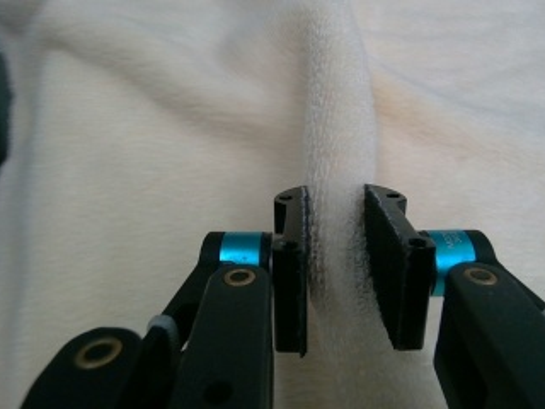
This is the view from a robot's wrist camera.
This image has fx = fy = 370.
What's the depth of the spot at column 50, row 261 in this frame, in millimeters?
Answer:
Approximately 130 millimeters.
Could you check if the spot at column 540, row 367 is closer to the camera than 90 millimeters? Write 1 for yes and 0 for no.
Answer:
1
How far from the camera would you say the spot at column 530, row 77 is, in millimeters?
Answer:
Approximately 173 millimeters.
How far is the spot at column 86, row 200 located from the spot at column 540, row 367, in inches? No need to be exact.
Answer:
Approximately 6 inches.
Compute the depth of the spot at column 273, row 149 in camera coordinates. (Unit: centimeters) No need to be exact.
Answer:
Approximately 16 centimeters.
